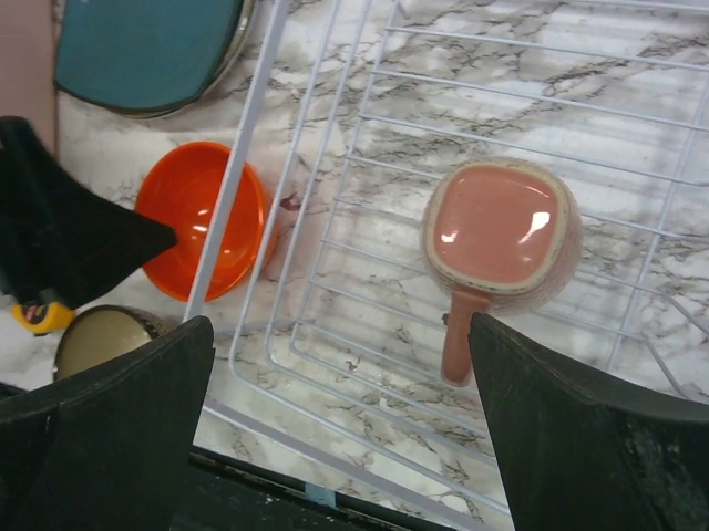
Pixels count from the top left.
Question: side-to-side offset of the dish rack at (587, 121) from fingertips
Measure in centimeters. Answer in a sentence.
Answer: It's 15.3 centimeters to the right.

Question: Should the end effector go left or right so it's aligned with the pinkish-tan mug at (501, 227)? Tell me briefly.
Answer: Right for the pinkish-tan mug at (501, 227).

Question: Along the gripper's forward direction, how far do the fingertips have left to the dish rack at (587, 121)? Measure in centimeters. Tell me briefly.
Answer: Looks like 16.4 centimeters.

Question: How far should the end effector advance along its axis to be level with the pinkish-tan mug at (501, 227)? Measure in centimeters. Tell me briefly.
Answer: Something like 3.2 centimeters.

